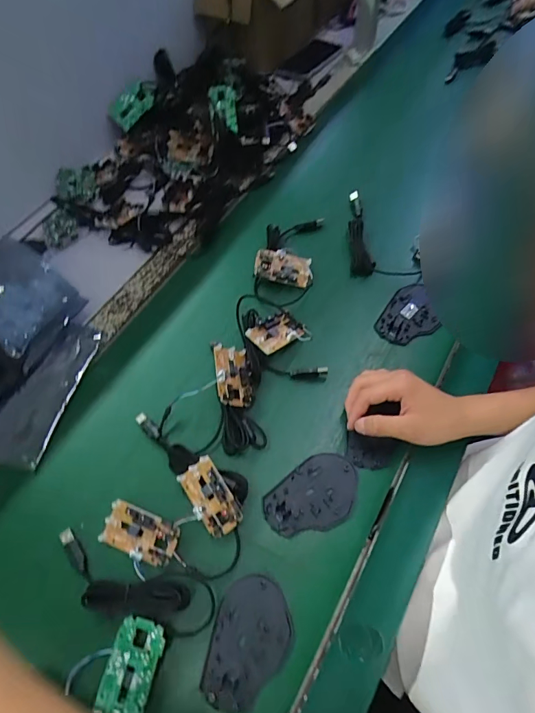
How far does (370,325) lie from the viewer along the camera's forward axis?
0.57 m

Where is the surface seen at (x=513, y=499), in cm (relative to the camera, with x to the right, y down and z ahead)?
(19.5, 11.3, 32.0)

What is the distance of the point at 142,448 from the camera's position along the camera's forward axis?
1.776 ft

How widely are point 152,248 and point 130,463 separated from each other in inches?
13.05

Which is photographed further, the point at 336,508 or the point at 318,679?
the point at 336,508

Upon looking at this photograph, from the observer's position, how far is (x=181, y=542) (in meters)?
0.43

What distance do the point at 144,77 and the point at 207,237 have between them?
560mm

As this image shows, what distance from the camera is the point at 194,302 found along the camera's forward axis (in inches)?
25.35

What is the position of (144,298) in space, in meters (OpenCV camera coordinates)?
(-0.177, -0.082, 0.608)

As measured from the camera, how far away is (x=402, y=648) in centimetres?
41.1

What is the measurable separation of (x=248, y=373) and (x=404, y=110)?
2.418 ft

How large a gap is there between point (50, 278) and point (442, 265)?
94.1 cm

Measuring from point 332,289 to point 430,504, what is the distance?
1.037 feet

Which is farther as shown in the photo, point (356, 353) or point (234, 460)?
point (356, 353)

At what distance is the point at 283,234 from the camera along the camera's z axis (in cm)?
64.6

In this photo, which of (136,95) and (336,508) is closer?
(336,508)

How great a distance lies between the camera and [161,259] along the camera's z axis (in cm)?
64.9

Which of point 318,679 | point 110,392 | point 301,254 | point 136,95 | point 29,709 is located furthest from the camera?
point 136,95

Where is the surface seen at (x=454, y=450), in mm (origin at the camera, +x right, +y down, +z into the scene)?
(215, 108, 467)

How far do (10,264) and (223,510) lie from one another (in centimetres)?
48.8

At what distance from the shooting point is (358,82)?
916mm

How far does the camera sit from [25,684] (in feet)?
0.94

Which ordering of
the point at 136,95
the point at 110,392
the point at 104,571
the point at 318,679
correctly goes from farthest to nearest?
the point at 136,95 → the point at 110,392 → the point at 104,571 → the point at 318,679
